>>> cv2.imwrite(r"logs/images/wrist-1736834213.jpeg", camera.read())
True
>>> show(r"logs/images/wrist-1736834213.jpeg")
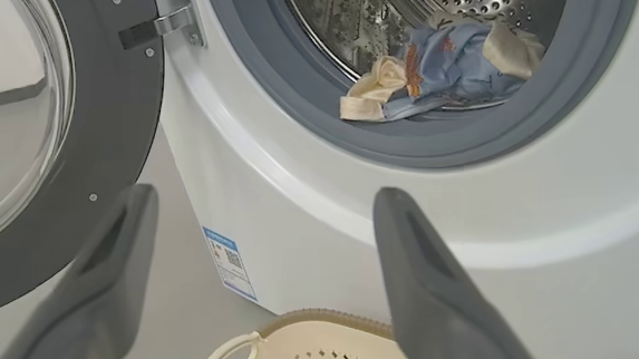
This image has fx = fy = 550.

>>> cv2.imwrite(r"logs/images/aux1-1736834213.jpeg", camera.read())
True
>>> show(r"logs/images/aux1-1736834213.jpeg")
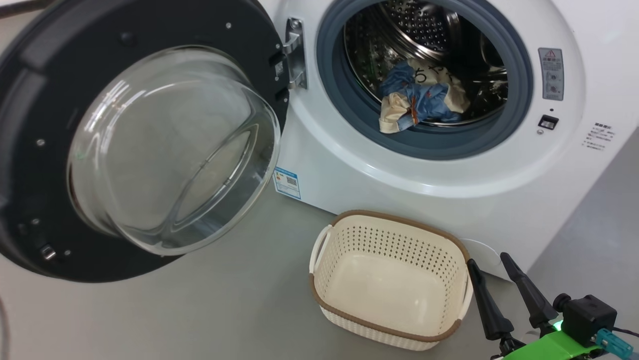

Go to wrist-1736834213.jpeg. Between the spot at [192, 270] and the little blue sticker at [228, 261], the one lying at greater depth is the spot at [192, 270].
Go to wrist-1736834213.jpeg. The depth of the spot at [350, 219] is 0.52 meters.
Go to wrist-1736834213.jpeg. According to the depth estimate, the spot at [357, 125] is 0.49 meters from the camera.
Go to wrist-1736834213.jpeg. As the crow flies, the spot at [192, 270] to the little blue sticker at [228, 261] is 0.18 meters.
